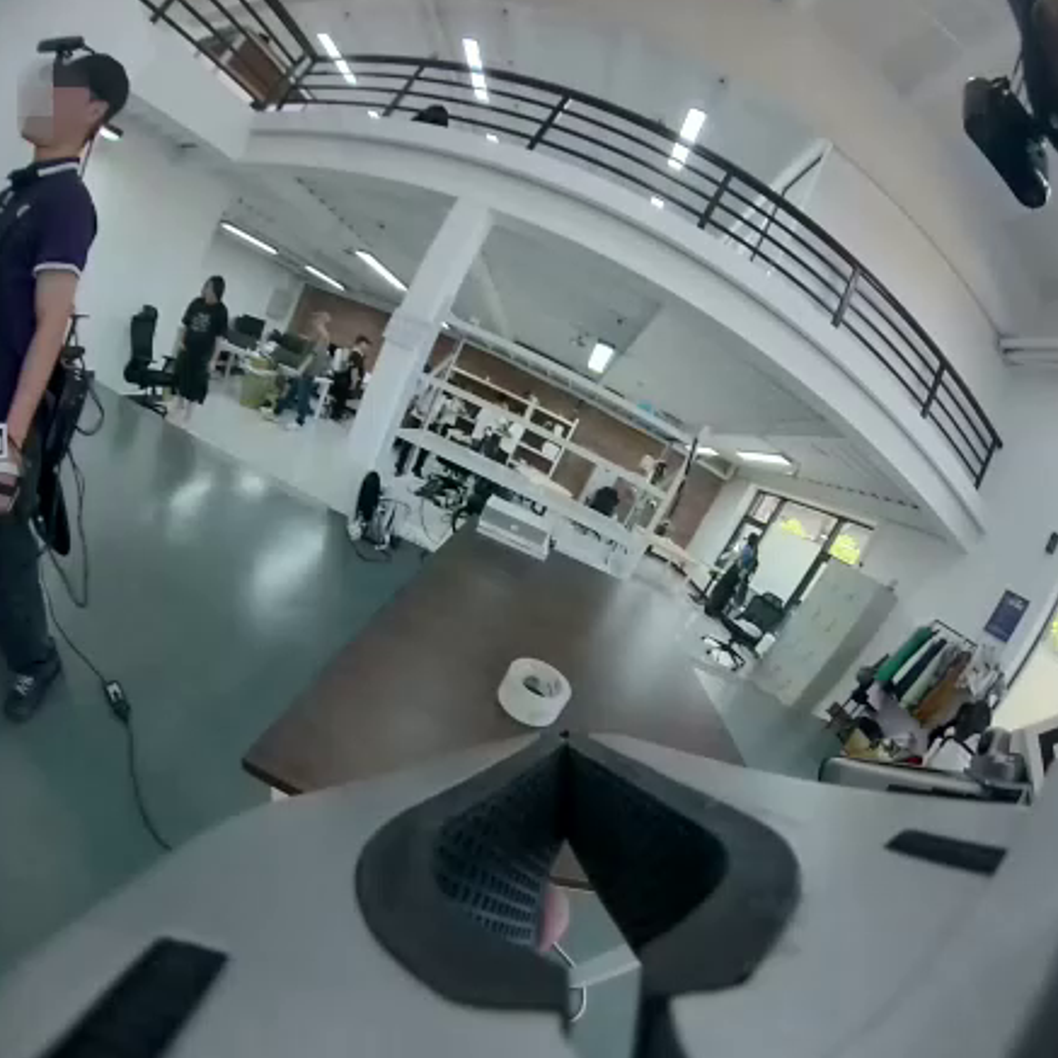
Prompt: What's the minimum gripper opening that fits around the roll @ (531, 703) (inches)? Just the number.
Response: 4.1

Prompt: distance from camera to the roll @ (531, 703) (inches)? Just the number.
Response: 21.4

